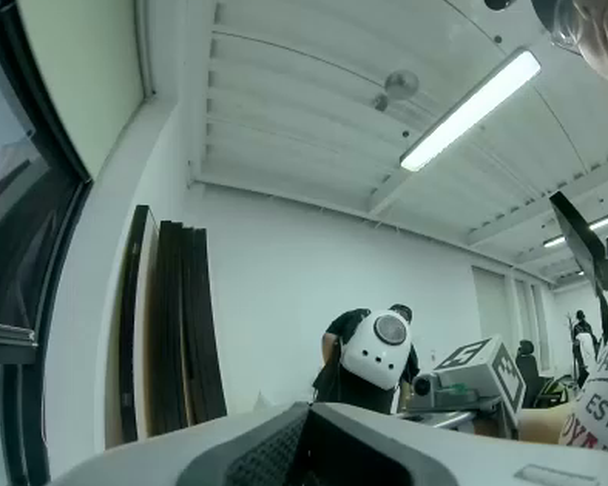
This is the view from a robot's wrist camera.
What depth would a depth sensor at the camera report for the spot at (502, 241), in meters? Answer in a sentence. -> From the viewpoint of this photo, the spot at (502, 241) is 3.25 m away.
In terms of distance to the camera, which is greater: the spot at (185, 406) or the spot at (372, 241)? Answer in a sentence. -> Out of the spot at (185, 406) and the spot at (372, 241), the one further from the camera is the spot at (372, 241).
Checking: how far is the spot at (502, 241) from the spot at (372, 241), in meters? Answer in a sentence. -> The spot at (372, 241) lies at a distance from the spot at (502, 241) of about 2.51 m.
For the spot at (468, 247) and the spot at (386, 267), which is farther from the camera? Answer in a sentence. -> Looking at the spot at (468, 247) and the spot at (386, 267), the one further back is the spot at (468, 247).
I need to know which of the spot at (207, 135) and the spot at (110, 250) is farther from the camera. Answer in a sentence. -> In this photo, of the spot at (207, 135) and the spot at (110, 250), the more distant one is the spot at (207, 135).
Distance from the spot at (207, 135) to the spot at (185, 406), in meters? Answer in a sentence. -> The distance of the spot at (185, 406) from the spot at (207, 135) is about 2.06 m.
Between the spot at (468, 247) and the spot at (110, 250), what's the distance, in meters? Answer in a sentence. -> The distance from the spot at (468, 247) to the spot at (110, 250) is 4.21 m.
